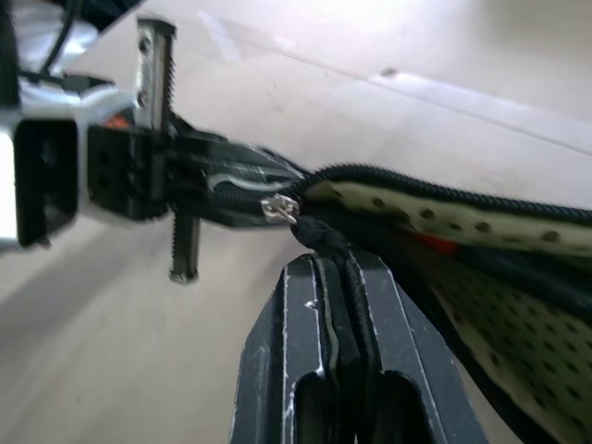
<question>Give the pixel coordinates of a metal zipper slider.</question>
<answer>(278,209)</answer>
<question>distance camera pixel (478,73)
(Unit: inches) Tell me briefly.</question>
<answer>Maybe 9.2 inches.</answer>
<question>So how far is pixel (97,80) from pixel (536,242) (inches)? Tell me briefly.</question>
<answer>Somewhere around 7.6 inches.</answer>
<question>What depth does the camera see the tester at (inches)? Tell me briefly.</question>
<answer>I can't spot any tester.</answer>
